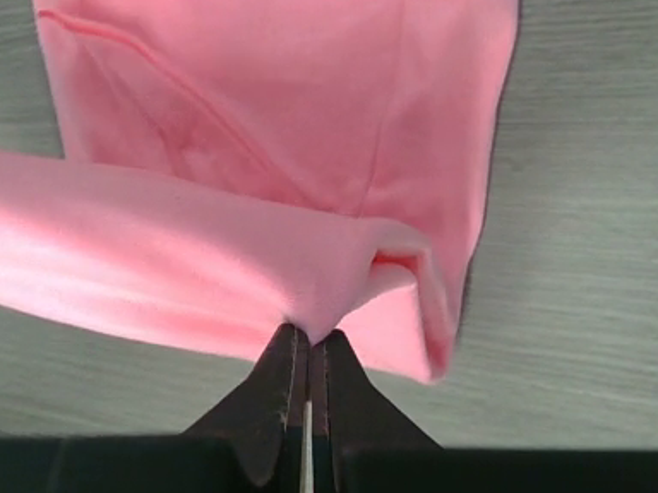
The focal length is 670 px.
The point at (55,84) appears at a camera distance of 33 centimeters.
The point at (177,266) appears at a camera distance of 16 centimeters.
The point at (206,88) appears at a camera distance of 30 centimeters.
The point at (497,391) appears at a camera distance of 30 centimeters.
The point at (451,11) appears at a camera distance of 25 centimeters.
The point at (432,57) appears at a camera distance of 26 centimeters.
